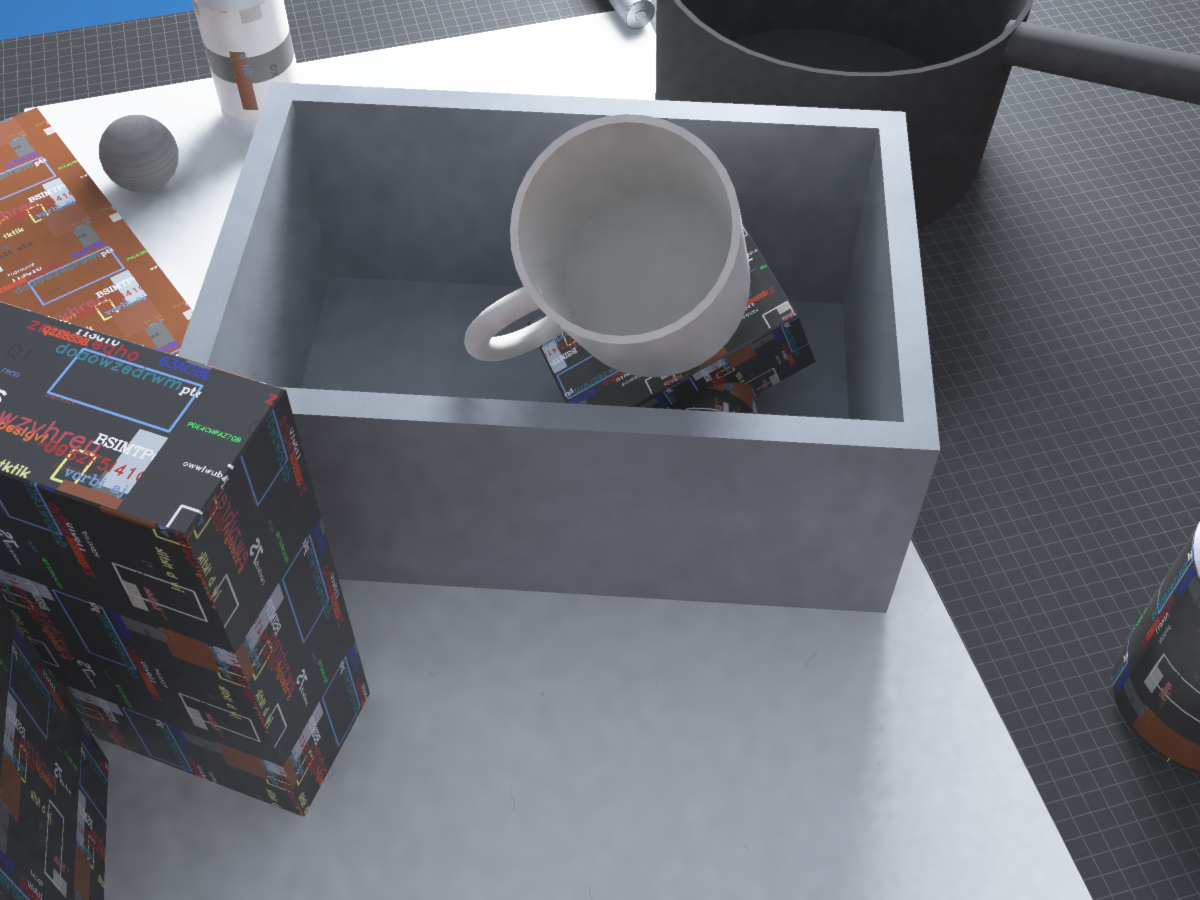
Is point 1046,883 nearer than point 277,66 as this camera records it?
Yes

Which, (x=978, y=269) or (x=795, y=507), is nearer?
(x=795, y=507)

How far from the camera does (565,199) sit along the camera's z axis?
56.1 centimetres

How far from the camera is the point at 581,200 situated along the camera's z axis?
1.901 ft

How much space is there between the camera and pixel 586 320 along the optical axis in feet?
1.997

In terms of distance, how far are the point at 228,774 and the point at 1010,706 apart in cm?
32.8

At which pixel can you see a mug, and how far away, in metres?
(624, 250), 0.608 metres

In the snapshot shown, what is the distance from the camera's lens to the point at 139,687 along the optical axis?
0.507 metres

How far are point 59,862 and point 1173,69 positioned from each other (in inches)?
23.27

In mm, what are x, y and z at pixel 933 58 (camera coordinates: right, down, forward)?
(205, -241, 843)

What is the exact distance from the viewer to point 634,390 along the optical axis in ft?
2.000

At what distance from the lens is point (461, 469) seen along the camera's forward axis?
551mm

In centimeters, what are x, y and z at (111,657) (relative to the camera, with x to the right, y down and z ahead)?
(-17.6, 7.5, 49.4)

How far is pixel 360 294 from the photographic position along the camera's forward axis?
0.729m

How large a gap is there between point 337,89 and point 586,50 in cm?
25.6

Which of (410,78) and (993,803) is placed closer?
(993,803)

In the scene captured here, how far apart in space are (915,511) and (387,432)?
0.213 m

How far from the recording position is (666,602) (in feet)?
2.027
